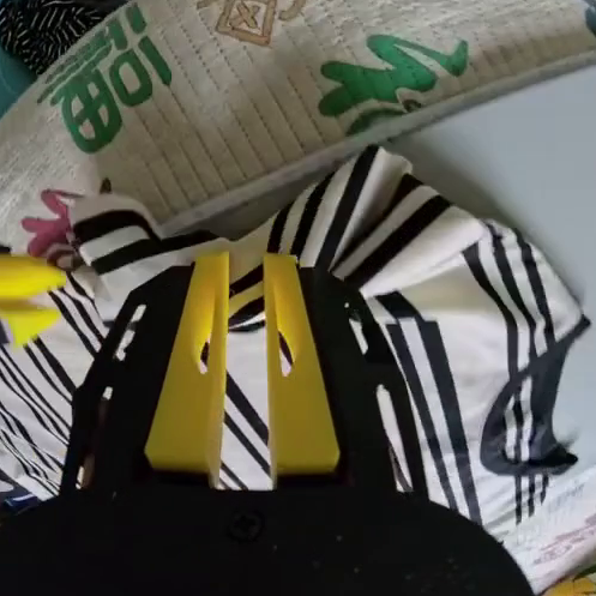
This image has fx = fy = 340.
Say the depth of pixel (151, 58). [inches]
Looks like 6 in.
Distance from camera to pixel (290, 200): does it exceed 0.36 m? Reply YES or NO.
NO
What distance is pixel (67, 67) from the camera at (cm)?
I'd estimate 16 cm.
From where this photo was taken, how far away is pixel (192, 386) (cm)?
Depth: 7 cm.
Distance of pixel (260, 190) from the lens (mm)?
The camera is 178 mm from pixel (260, 190).
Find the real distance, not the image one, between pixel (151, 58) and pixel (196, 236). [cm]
~11 cm
